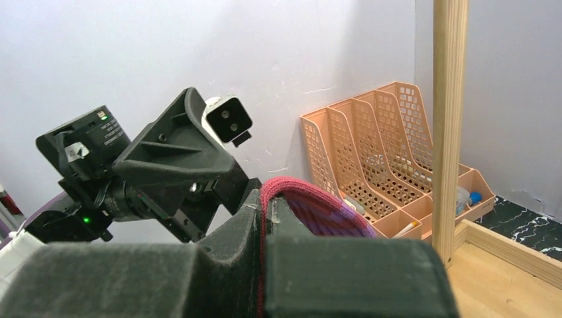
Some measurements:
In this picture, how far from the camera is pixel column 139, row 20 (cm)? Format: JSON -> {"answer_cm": 53.4}
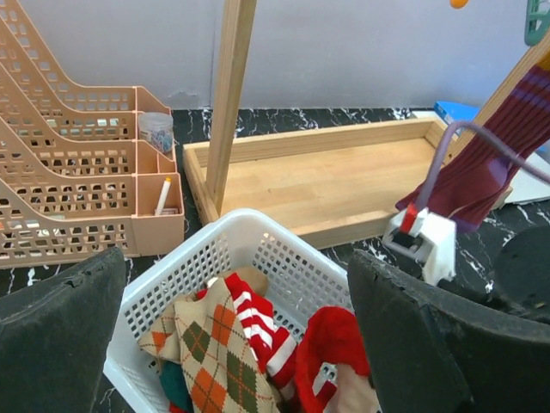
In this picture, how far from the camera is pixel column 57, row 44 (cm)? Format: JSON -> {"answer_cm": 64.8}
